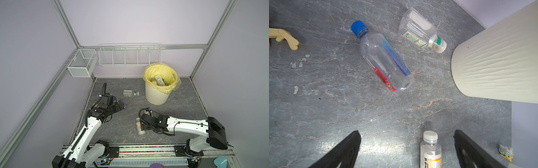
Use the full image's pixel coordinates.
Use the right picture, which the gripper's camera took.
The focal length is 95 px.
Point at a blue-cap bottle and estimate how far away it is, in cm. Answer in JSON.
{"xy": [383, 64], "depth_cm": 20.5}
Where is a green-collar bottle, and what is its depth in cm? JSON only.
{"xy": [419, 33], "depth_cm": 25.9}
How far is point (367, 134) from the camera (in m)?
0.24
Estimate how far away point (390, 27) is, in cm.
28.5
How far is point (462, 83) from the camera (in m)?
0.35
